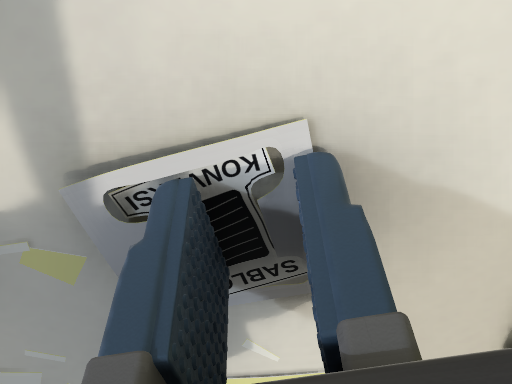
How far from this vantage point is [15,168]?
12.2 cm

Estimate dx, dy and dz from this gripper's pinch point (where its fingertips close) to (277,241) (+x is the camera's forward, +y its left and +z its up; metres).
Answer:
(0.005, -0.006, -0.006)

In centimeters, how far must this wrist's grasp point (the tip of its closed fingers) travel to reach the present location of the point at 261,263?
1.9

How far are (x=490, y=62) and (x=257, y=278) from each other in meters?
0.086

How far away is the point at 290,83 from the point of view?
0.110 metres

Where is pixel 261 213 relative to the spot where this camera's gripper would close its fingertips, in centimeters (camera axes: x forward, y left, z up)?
(0.1, -0.1, 0.2)

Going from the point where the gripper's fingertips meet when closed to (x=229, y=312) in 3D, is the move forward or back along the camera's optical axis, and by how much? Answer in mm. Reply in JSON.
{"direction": "forward", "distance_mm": 26}

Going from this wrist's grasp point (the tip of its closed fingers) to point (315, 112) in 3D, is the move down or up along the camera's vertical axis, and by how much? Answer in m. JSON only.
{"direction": "up", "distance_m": 0.027}

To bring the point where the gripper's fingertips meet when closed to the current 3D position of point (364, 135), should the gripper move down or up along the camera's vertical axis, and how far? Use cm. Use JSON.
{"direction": "up", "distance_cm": 2.2}

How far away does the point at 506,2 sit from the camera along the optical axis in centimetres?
10.0

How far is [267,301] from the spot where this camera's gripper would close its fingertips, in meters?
0.036

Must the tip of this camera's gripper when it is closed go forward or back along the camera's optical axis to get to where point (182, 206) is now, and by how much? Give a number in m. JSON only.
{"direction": "back", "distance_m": 0.019}

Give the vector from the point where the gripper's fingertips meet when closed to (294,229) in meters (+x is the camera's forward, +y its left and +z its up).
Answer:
(0.004, -0.010, -0.003)

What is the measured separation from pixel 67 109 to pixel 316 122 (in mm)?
59

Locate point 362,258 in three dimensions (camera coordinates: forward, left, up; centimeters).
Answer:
(8.7, -1.9, -1.2)

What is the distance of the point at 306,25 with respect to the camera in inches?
4.01

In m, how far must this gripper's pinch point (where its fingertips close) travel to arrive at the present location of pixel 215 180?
0.017

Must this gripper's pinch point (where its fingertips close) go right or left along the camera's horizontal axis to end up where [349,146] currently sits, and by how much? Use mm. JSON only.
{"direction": "right", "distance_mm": 23}

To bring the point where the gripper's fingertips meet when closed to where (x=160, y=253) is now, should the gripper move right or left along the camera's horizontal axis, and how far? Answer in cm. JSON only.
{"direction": "left", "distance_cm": 2.1}

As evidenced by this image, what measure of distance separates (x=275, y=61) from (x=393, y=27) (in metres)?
0.026
